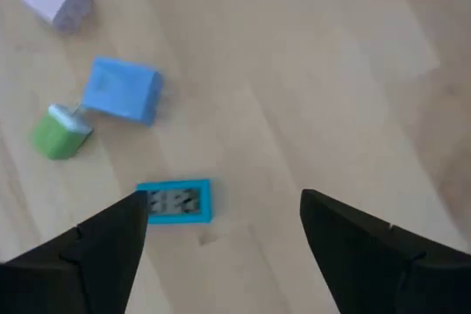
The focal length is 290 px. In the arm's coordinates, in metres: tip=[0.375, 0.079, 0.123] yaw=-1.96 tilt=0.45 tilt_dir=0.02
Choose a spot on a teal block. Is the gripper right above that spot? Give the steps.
Teal block: at (174, 202)
Where the gripper would land: (243, 184)
Offset right in the image ≈ -0.057 m
Offset up in the image ≈ -0.015 m
Image right, in the arm's axes = (cos(yaw), sin(yaw)) = (cos(-1.96), sin(-1.96)) = (-0.379, -0.925)
Image up, in the arm's axes = (-sin(yaw), cos(yaw)) = (0.925, -0.379)
Move = offset right × image right + offset up × image up = -0.057 × (-0.379, -0.925) + (-0.015) × (0.925, -0.379) = (0.008, 0.058) m
Goal = tip + move = (0.375, 0.079) + (0.008, 0.058) = (0.383, 0.137) m
Distance to move = √(0.008² + 0.058²) = 0.059 m
Lined up (within 0.02 m)? 0.059 ≥ 0.02, so no
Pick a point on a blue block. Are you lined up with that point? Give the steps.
Blue block: at (123, 89)
Where the gripper would land: (243, 184)
Offset right in the image ≈ -0.096 m
Offset up in the image ≈ 0.078 m
Image right, in the arm's axes = (cos(yaw), sin(yaw)) = (cos(-1.96), sin(-1.96)) = (-0.379, -0.925)
Image up, in the arm's axes = (-sin(yaw), cos(yaw)) = (0.925, -0.379)
Move = offset right × image right + offset up × image up = -0.096 × (-0.379, -0.925) + 0.078 × (0.925, -0.379) = (0.109, 0.059) m
Goal = tip + move = (0.375, 0.079) + (0.109, 0.059) = (0.484, 0.138) m
Distance to move = √(0.109² + 0.059²) = 0.124 m
Lined up (within 0.02 m)? 0.124 ≥ 0.02, so no
